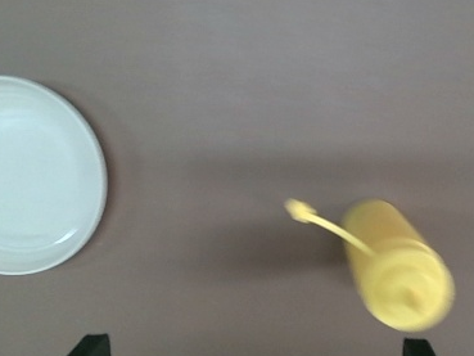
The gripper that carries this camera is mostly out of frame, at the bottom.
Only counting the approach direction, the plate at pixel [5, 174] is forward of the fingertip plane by 0.348 m.
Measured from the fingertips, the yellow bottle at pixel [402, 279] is 0.209 m away.
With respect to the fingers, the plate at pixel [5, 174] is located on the left.
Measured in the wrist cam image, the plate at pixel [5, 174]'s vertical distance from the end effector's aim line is 0.015 m up.
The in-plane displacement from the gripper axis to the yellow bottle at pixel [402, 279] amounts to 0.090 m right and 0.040 m down.
